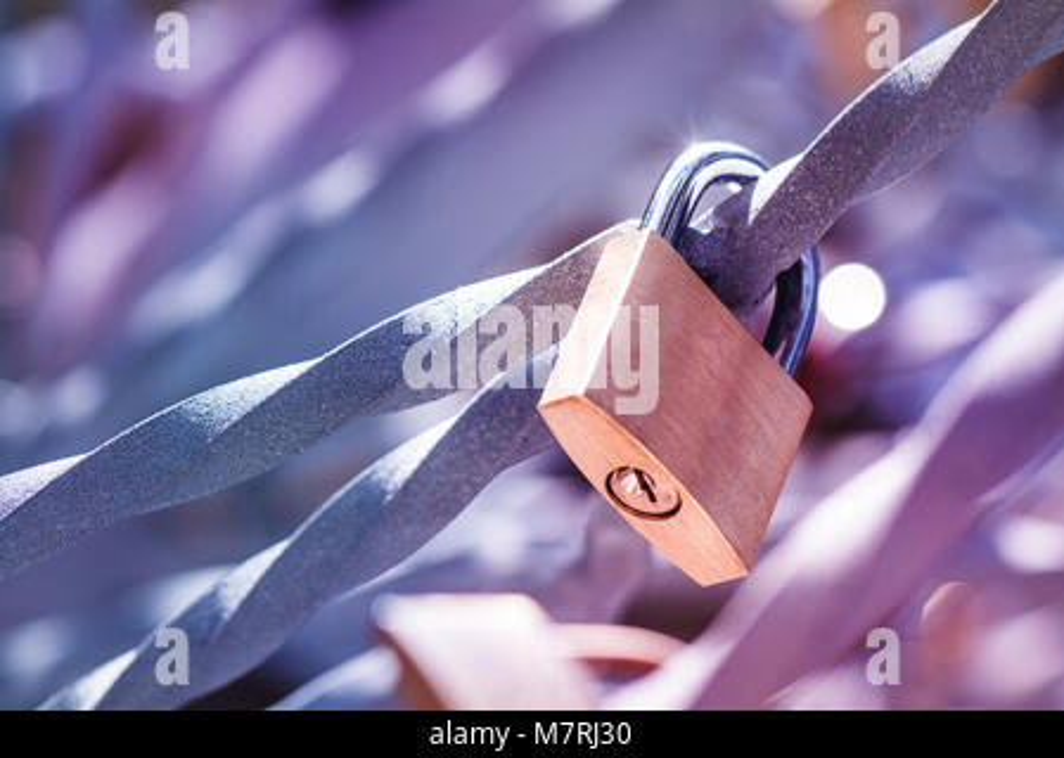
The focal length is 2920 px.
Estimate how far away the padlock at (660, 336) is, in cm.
45.0
